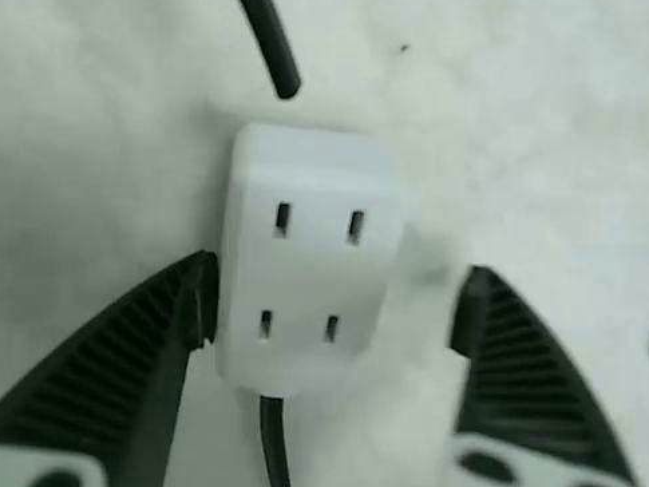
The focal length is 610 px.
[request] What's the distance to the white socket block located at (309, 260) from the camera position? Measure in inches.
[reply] 5.1
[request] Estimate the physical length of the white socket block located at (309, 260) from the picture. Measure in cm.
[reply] 6.2
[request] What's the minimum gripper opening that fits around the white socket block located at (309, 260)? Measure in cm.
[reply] 3.6
